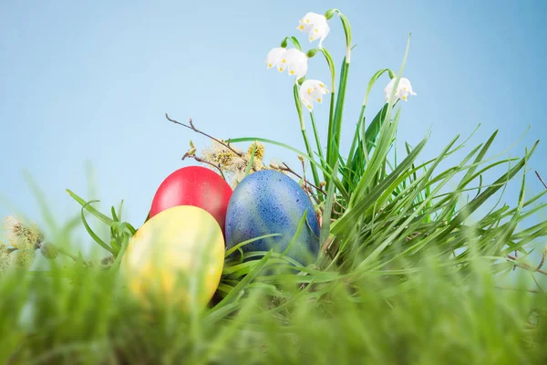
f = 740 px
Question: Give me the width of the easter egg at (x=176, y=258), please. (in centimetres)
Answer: 4.4 cm

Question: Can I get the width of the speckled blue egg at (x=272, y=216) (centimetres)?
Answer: 4.0 cm

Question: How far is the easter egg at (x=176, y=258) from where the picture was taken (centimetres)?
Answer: 30.5 cm

